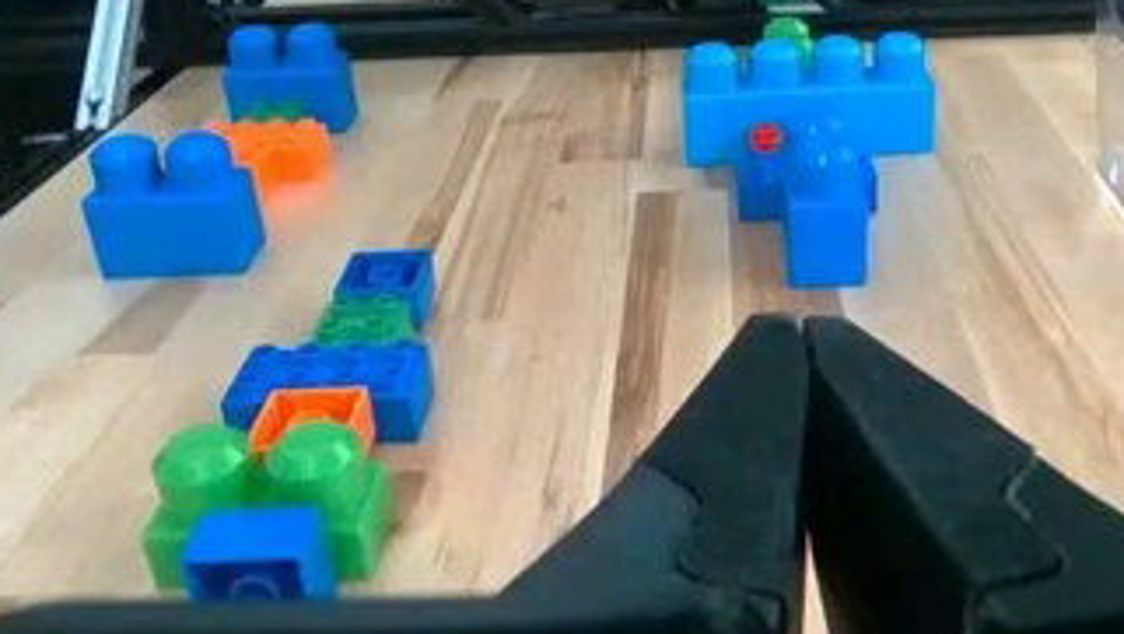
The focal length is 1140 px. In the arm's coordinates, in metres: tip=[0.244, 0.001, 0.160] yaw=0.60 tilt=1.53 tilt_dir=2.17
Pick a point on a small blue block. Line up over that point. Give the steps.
Small blue block: pixel (173, 218)
Where the gripper would land: below the picture
Error right in the picture ≈ -0.240 m
Error up in the picture ≈ 0.342 m
Picture right, in the arm's axes = (cos(yaw), sin(yaw)) = (cos(0.60), sin(0.60)) = (0.825, 0.565)
Picture up, in the arm's axes = (-sin(yaw), cos(yaw)) = (-0.565, 0.825)
Move = error right × picture right + error up × picture up = -0.240 × (0.825, 0.565) + 0.342 × (-0.565, 0.825) = (-0.391, 0.147) m
Target = tip + move = (0.244, 0.001) + (-0.391, 0.147) = (-0.147, 0.148) m
Length of the move = √((-0.391)² + 0.147²) = 0.418 m
Lined up before the move (within 0.02 m)? 0.418 ≥ 0.02, so no
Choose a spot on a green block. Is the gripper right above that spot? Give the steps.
Green block: pixel (369, 320)
Where the gripper would land: below the picture
Error right in the picture ≈ -0.138 m
Error up in the picture ≈ 0.270 m
Picture right, in the arm's axes = (cos(yaw), sin(yaw)) = (cos(0.60), sin(0.60)) = (0.825, 0.565)
Picture up, in the arm's axes = (-sin(yaw), cos(yaw)) = (-0.565, 0.825)
Move = error right × picture right + error up × picture up = -0.138 × (0.825, 0.565) + 0.270 × (-0.565, 0.825) = (-0.266, 0.145) m
Target = tip + move = (0.244, 0.001) + (-0.266, 0.145) = (-0.022, 0.146) m
Length of the move = √((-0.266)² + 0.145²) = 0.303 m
Lined up (within 0.02 m)? 0.303 ≥ 0.02, so no
